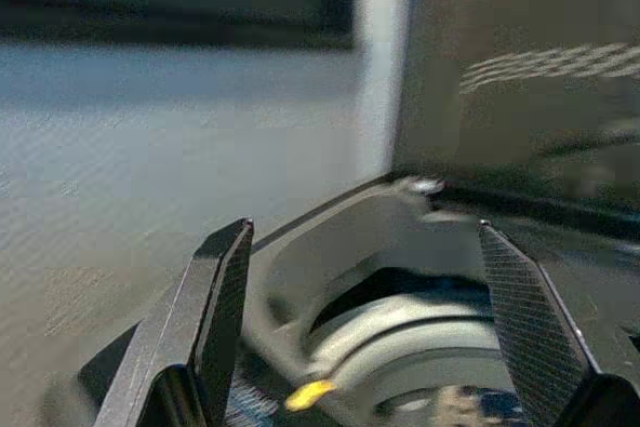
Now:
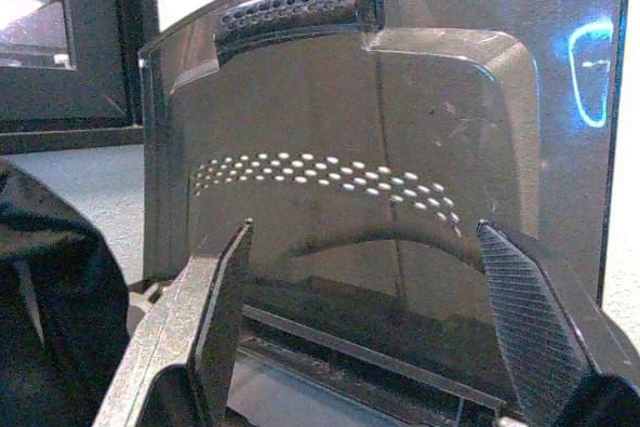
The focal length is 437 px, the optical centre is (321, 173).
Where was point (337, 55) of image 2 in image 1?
out of view
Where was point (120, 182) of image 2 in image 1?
[319, 86]
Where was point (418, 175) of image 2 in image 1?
out of view
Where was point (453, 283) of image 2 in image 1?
out of view
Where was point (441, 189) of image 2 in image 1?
out of view
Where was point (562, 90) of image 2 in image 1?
out of view
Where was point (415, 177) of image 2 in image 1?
out of view
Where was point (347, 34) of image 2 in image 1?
out of view
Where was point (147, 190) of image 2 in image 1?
[395, 89]
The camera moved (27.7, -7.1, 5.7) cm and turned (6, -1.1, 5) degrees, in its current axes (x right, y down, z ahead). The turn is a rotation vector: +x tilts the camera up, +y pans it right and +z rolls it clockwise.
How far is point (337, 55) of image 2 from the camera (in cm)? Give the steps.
Match in image 1: out of view, so can't triangulate
Depth ≈ 29.6 cm
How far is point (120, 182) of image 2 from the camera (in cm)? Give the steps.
Match in image 1: (319, 86)
Lens distortion: small
Without the rotation = (319, 86) rotated by (-6, 1.1, -5) degrees = (322, 133)
Disparity in x = 322 − 120 = 202 px
Pixels from centre = 322 − 321 = 1 px
Depth = (focal length × move right − pixels from centre × move ahead) / disparity = (437 × 27.7 − 1 × 5.7) / 202 = (12104.9 − 5.7) / 202 = 12099.2 / 202 = 59.9 cm
